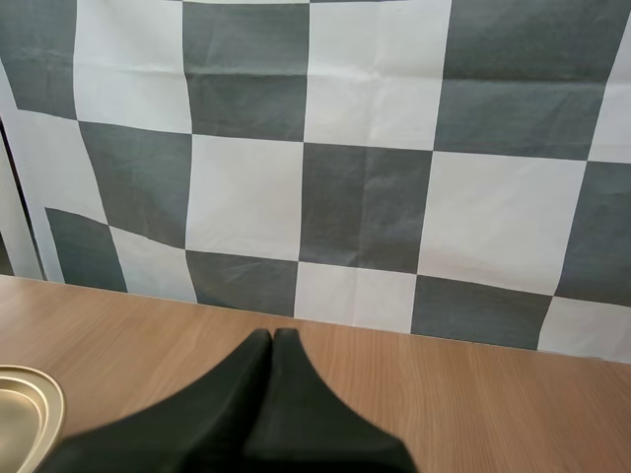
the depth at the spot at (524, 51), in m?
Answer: around 0.391 m
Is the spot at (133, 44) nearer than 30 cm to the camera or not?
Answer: no
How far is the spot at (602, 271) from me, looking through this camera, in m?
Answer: around 0.429 m
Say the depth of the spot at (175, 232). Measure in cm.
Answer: around 54.8 cm
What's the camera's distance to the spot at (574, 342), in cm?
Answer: around 47.0 cm
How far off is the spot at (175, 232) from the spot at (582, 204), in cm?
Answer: around 51.3 cm
